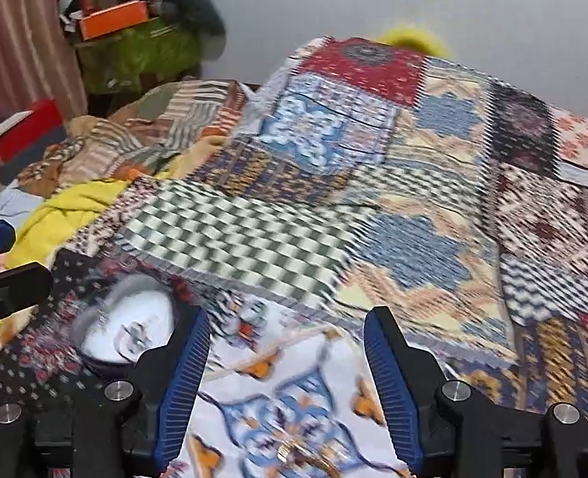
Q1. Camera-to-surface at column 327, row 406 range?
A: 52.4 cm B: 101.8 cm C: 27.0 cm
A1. C

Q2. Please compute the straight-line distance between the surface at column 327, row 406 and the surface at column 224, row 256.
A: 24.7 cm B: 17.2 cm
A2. B

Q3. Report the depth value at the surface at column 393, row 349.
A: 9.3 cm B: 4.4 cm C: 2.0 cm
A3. A

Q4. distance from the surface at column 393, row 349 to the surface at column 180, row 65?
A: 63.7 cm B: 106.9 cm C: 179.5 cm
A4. C

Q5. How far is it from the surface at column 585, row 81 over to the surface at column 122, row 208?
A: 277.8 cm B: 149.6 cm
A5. B

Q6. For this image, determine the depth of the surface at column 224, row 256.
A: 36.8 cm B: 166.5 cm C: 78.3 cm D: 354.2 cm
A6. A

